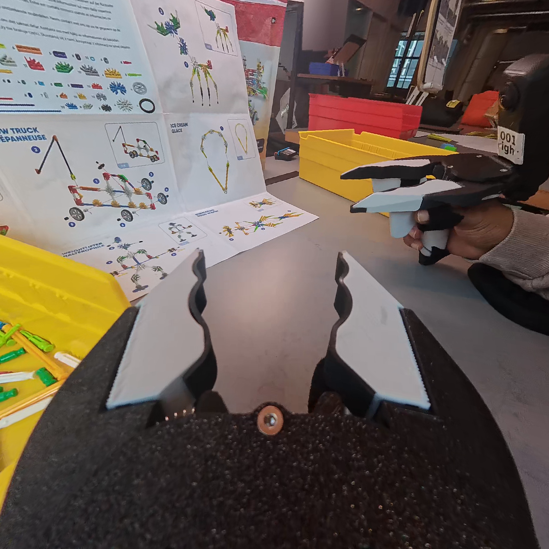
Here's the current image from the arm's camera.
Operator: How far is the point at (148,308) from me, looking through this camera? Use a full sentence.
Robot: The depth of the point at (148,308) is 8.9 cm.
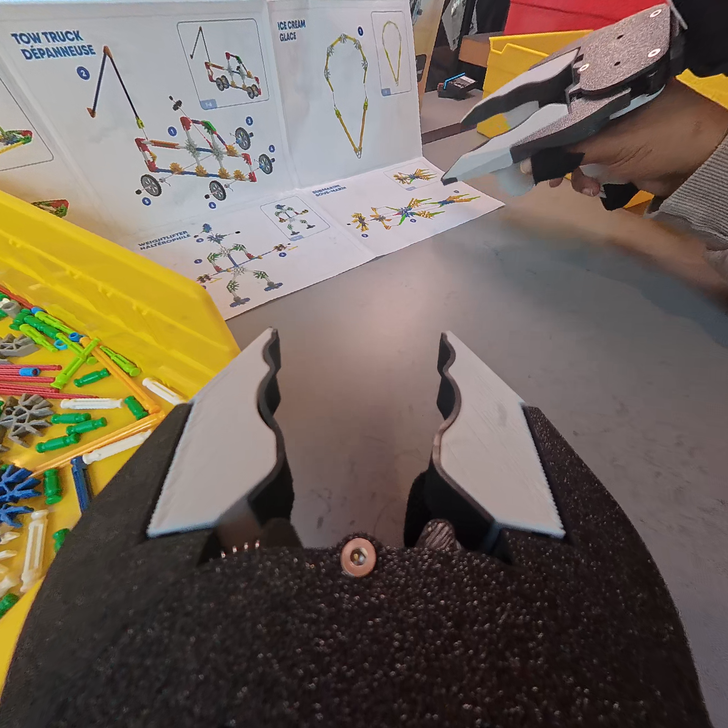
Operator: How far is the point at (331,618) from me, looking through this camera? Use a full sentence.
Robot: The depth of the point at (331,618) is 4.5 cm.
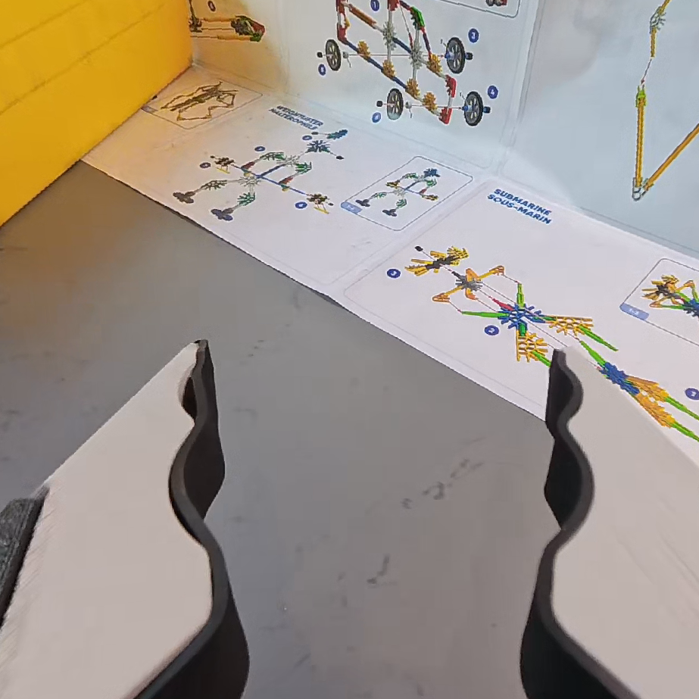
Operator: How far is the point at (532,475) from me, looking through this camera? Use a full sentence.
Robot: The depth of the point at (532,475) is 22.3 cm.
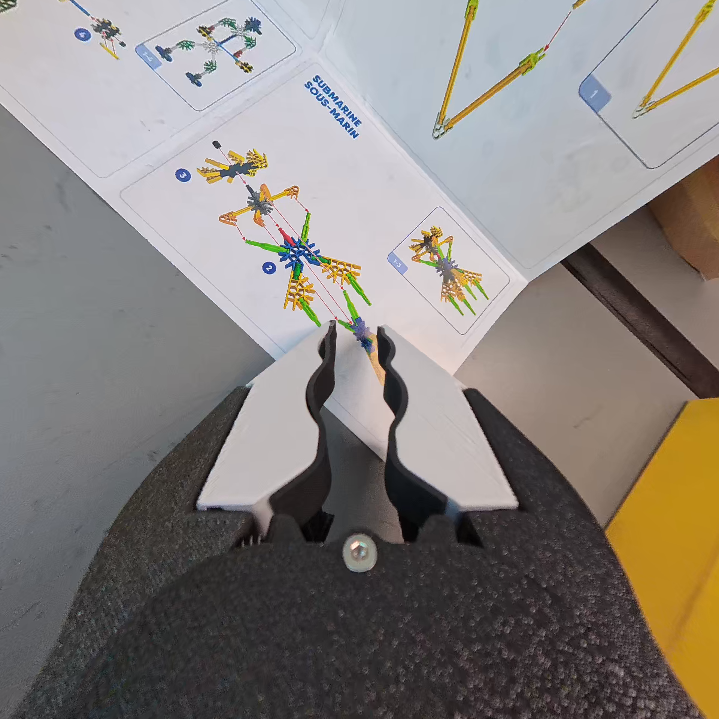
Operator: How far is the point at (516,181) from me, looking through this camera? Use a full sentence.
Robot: The depth of the point at (516,181) is 16.3 cm.
